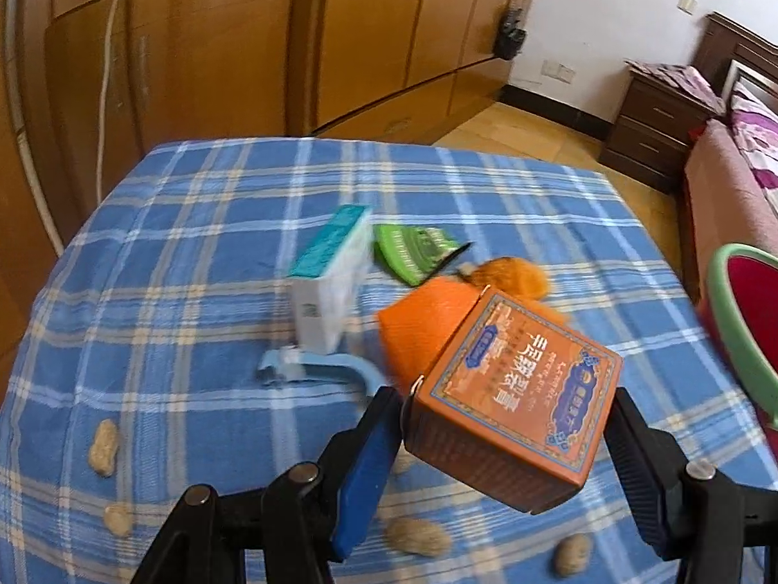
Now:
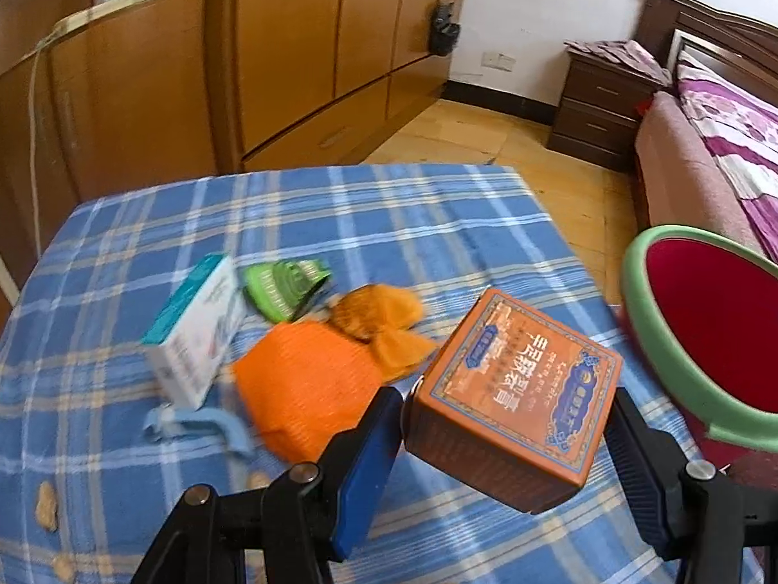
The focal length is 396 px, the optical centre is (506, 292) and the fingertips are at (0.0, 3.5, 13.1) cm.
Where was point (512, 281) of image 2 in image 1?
[617, 274]
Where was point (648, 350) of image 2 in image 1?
[729, 348]
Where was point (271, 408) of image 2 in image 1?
[427, 356]
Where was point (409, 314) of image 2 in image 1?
[541, 289]
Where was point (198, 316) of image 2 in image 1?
[345, 259]
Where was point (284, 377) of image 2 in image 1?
[442, 328]
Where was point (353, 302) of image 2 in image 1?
[492, 270]
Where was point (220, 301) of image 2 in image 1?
[358, 251]
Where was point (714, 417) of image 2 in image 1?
out of view
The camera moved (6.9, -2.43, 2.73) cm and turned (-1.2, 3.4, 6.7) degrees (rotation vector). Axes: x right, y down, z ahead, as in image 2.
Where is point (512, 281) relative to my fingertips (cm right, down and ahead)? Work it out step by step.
Match in image 1: (617, 274)
Lens distortion: small
With the camera's turn undone = (617, 274) rotated by (1.2, -3.4, -6.7) degrees = (589, 255)
Shift in x = 589 - 512 = 77 px
Pixels from centre = 589 - 506 = 83 px
Depth = (focal length × move right - pixels from centre × move ahead) / shift = (396 × 6.9 - 83 × 2.73) / 77 = (2732.4 - 226.59) / 77 = 2505.81 / 77 = 32.5 cm
Right of the camera = (x - centre x) × depth / focal length = (512 - 506) × 32.5 / 396 = 0.5 cm
Down from the camera = (y - centre y) × depth / focal length = (281 - 292) × 32.5 / 396 = -0.9 cm
From the fingertips = (right, down, depth) - fingertips = (0.5, -0.9, 32.5) - (0.0, 3.5, 13.1) = (0.5, -4.4, 19.4) cm
Between the fingers? no
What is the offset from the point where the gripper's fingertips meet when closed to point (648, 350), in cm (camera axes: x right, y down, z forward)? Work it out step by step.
Match in image 1: (729, 348)
Lens distortion: too large to triangulate
Depth ≈ 27.8 cm
Right of the camera ≈ 10.5 cm
Down from the camera ≈ 4.3 cm
From the fingertips = (right, down, depth) - fingertips = (10.5, 4.3, 27.8) - (0.0, 3.5, 13.1) = (10.5, 0.8, 14.7) cm
Between the fingers? no
